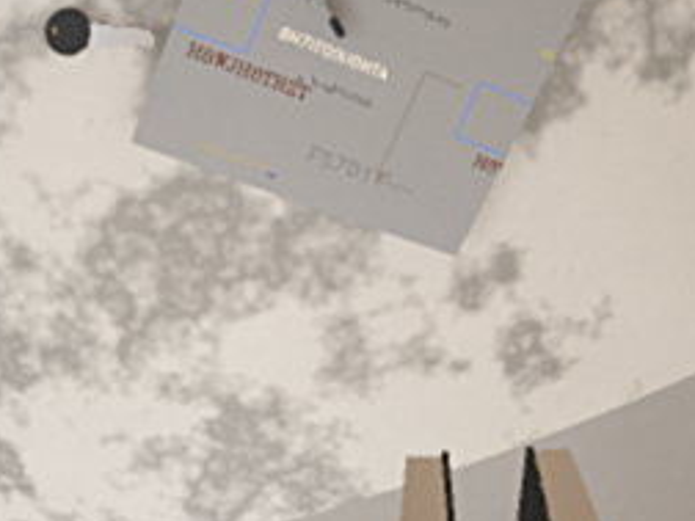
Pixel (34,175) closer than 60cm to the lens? yep
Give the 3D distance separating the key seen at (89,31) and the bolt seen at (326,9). 9.4cm or so.
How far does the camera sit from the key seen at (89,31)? Approximately 27.0cm.
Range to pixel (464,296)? 34.7cm.
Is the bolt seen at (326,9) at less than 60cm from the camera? yep
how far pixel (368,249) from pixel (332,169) Best guess: 4.6cm.
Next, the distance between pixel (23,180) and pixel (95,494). ~18.0cm
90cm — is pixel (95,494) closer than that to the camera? yep
